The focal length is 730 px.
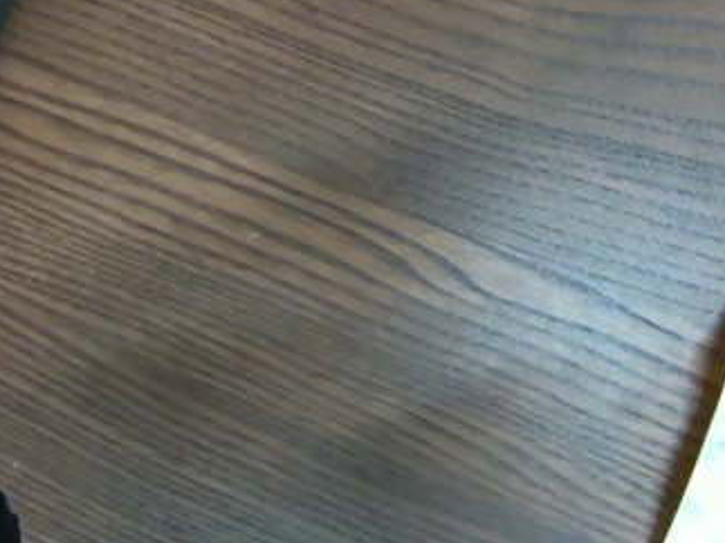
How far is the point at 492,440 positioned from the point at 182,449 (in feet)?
0.314

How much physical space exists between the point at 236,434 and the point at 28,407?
67 mm

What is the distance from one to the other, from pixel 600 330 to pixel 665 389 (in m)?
0.026

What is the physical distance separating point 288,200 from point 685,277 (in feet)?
0.411

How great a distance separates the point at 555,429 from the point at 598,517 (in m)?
0.029

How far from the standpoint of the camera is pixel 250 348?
22.8 cm

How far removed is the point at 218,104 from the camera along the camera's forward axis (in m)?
0.234

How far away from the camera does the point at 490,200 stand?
0.741 feet

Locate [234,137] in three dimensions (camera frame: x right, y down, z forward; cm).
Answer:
(-4.0, -4.2, 23.3)

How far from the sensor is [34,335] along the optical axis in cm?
23.4

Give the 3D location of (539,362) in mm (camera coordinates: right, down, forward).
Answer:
(55, 28, 221)

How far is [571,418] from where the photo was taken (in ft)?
0.720

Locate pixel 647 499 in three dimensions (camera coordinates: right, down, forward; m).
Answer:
(0.087, 0.069, 0.216)

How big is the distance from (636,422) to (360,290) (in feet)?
0.307

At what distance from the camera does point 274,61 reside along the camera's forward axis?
0.234 metres

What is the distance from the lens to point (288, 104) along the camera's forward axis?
0.764 feet

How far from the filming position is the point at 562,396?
0.723 ft

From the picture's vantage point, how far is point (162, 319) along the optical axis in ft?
0.758
